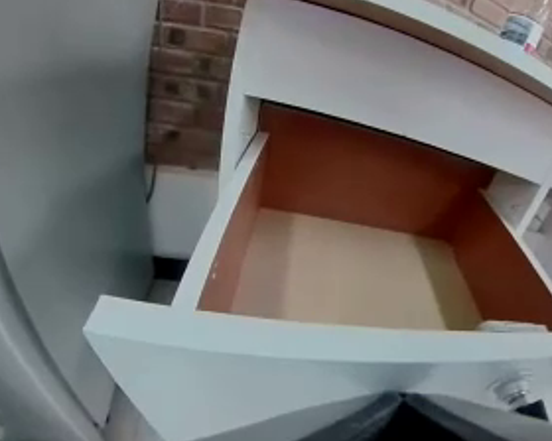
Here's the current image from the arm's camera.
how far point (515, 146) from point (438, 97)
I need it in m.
Approximately 0.094 metres.
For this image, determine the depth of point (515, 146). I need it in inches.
8.4 inches, roughly.
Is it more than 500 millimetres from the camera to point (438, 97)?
No
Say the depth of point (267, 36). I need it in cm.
Roughly 21.6 centimetres from the viewpoint.
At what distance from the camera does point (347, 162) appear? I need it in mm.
Approximately 324 millimetres.
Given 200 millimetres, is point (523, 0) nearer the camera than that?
No
